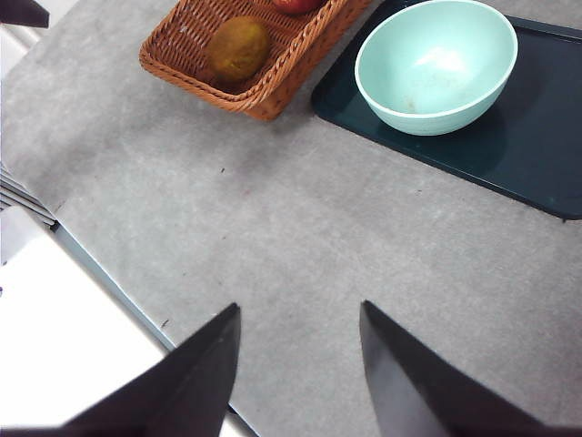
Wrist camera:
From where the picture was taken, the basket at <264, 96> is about 36.3 centimeters away.
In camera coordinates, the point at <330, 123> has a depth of 40.1 centimeters.
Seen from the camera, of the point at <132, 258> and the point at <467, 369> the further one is the point at <132, 258>.
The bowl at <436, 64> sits 37.3 centimeters from the camera.
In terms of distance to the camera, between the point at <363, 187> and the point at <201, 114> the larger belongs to the point at <201, 114>.
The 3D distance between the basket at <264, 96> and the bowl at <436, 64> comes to 15.8 centimeters.
